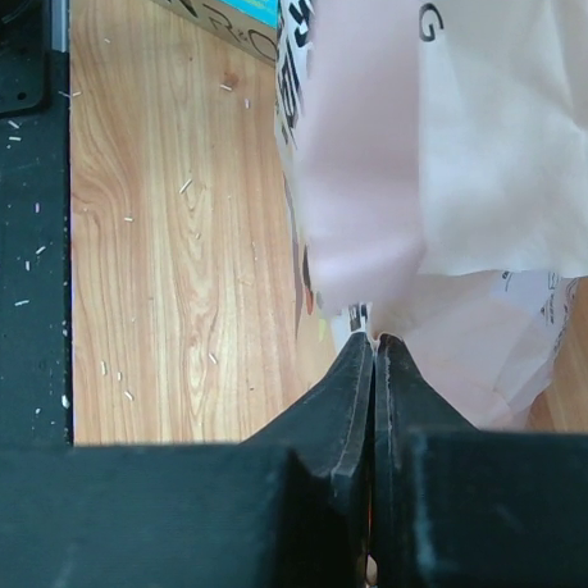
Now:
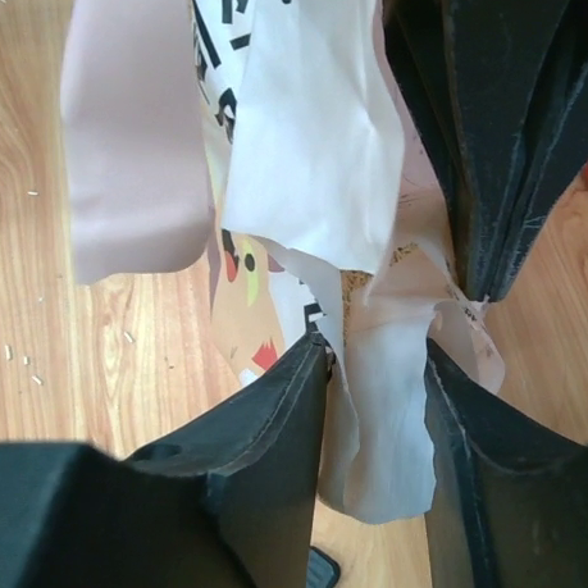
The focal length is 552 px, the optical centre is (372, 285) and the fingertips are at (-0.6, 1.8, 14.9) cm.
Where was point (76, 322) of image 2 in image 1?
[165, 342]
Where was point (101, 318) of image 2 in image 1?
[188, 339]
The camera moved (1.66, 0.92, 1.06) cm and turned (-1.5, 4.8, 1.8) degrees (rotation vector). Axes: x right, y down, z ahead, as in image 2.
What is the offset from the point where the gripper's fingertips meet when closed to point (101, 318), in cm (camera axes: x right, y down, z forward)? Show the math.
Match in image 1: (188, 339)
Lens distortion: small
With the camera's turn undone = (188, 339) rotated by (1.5, -4.8, -1.8) degrees = (137, 333)
Disparity in x = 137 - 101 = 36 px
Pixels from centre = 137 - 372 = -235 px
Depth = (focal length × move right - pixels from centre × move ahead) / disparity = (552 × 1.66 - (-235) × 1.06) / 36 = (916.32 - (-249.1)) / 36 = 1165.42 / 36 = 32.4 cm
Right of the camera = (x - centre x) × depth / focal length = (101 - 372) × 32.4 / 552 = -15.9 cm
Down from the camera = (y - centre y) × depth / focal length = (318 - 285) × 32.4 / 552 = 1.9 cm
Offset = (right, down, depth) - fingertips = (-15.9, 1.9, 32.4) - (-0.6, 1.8, 14.9) = (-15.3, 0.1, 17.5) cm
Would closing now pinch that exact spot? no
